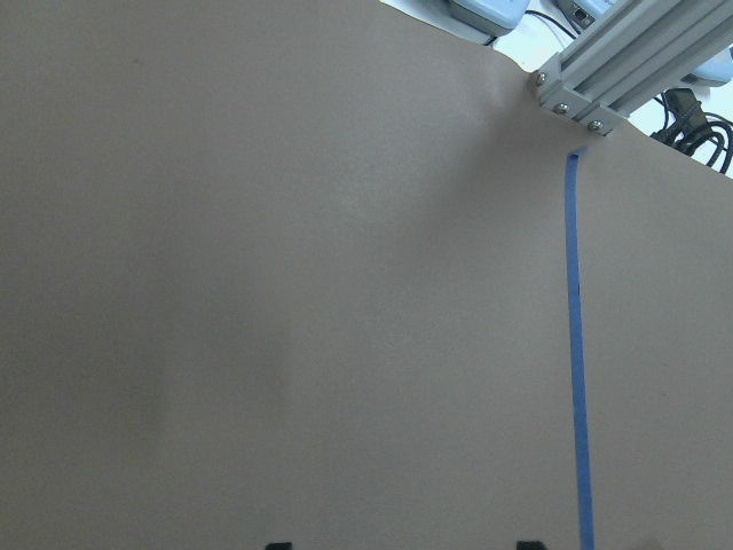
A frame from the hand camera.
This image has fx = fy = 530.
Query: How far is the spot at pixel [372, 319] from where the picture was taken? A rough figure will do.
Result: Approximately 27 cm.
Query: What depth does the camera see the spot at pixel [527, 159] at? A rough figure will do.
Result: Approximately 36 cm.
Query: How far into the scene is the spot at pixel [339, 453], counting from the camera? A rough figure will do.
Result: Approximately 24 cm.
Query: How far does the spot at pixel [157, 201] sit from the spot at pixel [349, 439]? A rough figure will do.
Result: Approximately 14 cm.
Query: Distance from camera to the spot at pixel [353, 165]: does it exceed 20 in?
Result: No.
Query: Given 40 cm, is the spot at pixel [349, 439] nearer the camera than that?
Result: Yes.
